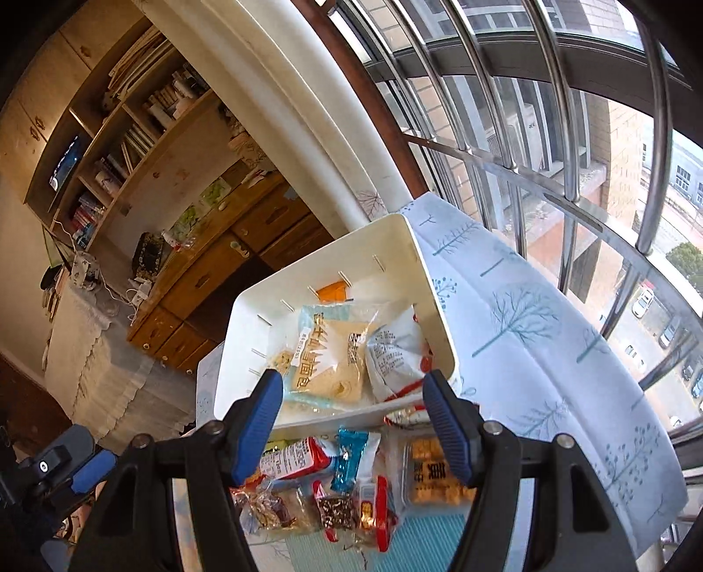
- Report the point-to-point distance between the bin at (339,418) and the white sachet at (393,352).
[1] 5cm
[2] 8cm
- 2
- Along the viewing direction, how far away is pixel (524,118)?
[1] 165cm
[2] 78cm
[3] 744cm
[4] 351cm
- 2
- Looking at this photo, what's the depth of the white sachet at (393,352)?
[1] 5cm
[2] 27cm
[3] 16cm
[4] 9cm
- 2
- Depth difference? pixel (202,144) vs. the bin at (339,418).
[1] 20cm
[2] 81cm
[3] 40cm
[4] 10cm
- 2
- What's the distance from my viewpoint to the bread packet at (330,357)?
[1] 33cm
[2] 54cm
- 1
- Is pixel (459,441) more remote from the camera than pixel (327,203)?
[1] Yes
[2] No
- 2
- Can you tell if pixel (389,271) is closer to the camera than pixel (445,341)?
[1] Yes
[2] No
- 2
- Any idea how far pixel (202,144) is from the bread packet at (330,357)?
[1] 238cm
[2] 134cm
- 2
